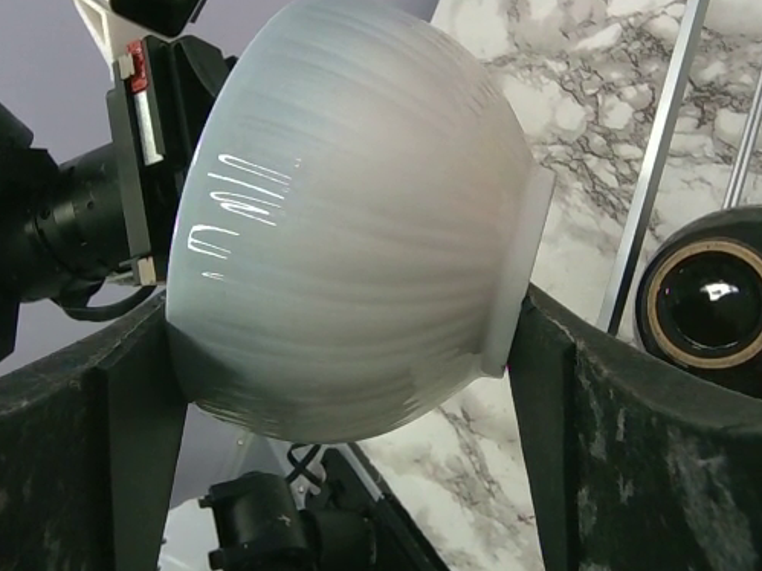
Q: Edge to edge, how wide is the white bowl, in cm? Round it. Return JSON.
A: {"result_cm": 7}
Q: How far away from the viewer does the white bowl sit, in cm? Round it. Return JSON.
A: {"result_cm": 11}
